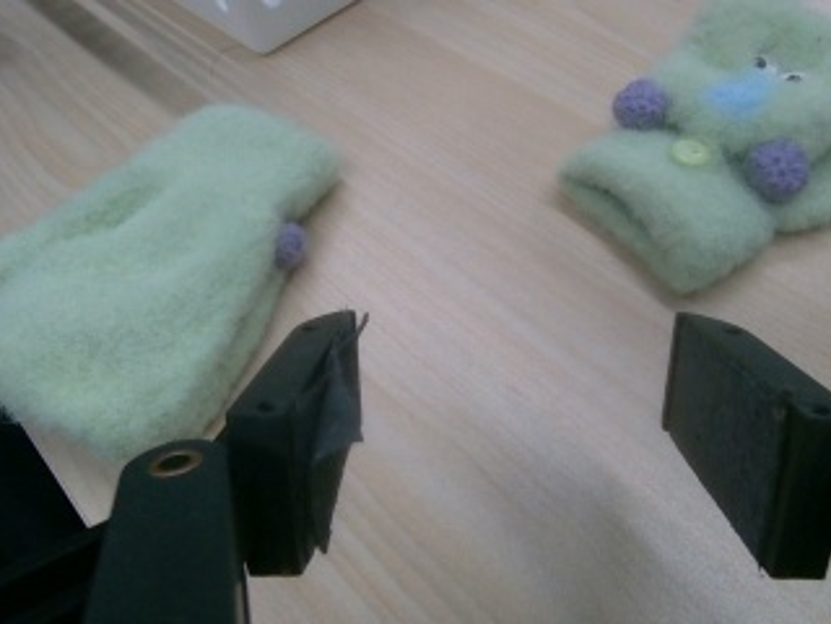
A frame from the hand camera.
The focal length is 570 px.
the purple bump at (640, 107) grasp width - 1.6 centimetres
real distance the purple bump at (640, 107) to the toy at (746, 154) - 3.3 centimetres
